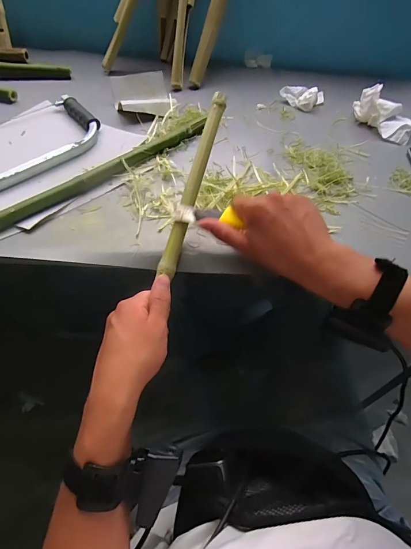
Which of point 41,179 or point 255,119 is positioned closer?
point 41,179

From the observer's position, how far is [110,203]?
472 millimetres

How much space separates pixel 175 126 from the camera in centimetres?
60.5

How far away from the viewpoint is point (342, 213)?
50.3 centimetres

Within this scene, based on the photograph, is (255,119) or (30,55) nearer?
(255,119)

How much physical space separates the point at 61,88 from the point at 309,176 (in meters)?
0.536

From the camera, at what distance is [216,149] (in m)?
0.595

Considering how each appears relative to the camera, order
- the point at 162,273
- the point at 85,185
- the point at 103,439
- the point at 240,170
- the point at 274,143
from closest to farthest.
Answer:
the point at 103,439, the point at 162,273, the point at 85,185, the point at 240,170, the point at 274,143

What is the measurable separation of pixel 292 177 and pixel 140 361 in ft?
1.241

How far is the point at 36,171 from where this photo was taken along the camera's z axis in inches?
19.71

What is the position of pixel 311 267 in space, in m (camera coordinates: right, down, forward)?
(0.107, -0.007, 0.340)

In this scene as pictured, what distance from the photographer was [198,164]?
1.364 ft

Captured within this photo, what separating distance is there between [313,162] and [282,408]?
419mm

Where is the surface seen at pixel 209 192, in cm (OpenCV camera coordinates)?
(0.6, -12.0, 49.0)

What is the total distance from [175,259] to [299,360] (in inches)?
14.96

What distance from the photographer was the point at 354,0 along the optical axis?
0.714 m

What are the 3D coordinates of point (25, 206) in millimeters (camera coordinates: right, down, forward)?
(-231, -88, 429)

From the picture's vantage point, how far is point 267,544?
295mm

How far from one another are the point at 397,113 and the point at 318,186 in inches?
13.21

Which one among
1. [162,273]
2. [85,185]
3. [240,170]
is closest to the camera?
[162,273]

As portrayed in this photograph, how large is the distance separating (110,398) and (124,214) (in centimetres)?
25.3

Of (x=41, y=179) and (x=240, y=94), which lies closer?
(x=41, y=179)

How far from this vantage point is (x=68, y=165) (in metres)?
0.534
